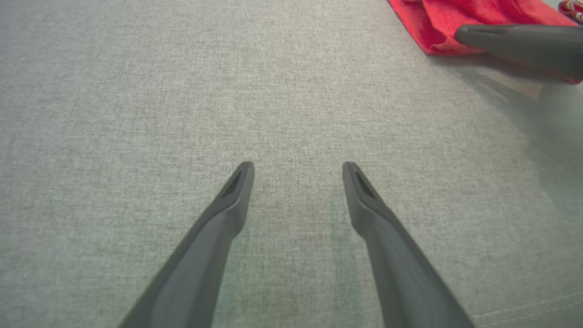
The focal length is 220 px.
- camera depth of the spot at pixel (506, 207): 12 cm
- camera depth of the spot at pixel (260, 17): 18 cm
- camera depth of the spot at pixel (186, 218): 10 cm
- camera depth of the spot at pixel (488, 313): 10 cm
- camera depth of the spot at pixel (45, 70): 13 cm
- camera depth of the spot at pixel (342, 312): 9 cm
